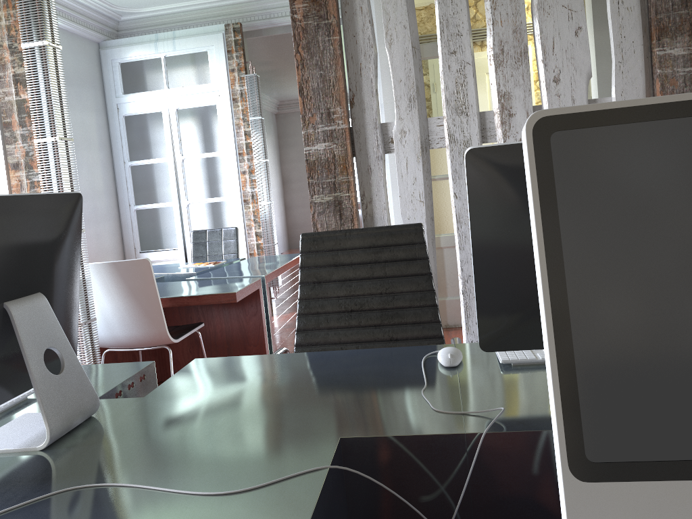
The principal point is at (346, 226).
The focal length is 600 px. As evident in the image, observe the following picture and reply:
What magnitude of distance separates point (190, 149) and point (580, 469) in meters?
5.94

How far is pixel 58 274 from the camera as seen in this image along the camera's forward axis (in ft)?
4.29

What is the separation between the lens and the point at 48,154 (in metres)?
2.52

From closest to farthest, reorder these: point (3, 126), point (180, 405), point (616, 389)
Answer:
1. point (616, 389)
2. point (180, 405)
3. point (3, 126)

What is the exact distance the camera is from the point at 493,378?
1265 millimetres

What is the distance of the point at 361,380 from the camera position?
1332 millimetres

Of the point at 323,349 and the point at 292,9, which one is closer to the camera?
the point at 323,349

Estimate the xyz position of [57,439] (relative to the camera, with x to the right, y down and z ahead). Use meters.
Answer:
(-0.55, 0.41, 1.15)

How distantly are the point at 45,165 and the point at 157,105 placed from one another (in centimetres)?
337

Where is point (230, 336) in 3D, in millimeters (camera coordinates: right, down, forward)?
(-722, 695, 3751)

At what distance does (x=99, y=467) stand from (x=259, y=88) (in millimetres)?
4880

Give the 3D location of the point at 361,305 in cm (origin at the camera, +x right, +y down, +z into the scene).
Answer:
(5, 26, 196)

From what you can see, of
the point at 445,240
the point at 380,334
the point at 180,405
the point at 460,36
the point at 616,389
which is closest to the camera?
the point at 616,389

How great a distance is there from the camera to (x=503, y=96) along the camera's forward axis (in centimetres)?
221

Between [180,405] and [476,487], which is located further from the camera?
[180,405]

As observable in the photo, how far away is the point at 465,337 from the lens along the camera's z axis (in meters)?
2.30

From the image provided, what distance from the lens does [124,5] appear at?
5428 millimetres

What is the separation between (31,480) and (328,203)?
57.8 inches

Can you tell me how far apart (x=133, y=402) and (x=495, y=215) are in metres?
0.89

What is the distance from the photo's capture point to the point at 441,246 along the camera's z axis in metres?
4.60

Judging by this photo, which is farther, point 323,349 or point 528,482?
point 323,349

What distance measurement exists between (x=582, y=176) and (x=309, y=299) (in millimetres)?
1527

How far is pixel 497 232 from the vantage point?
1.14 meters
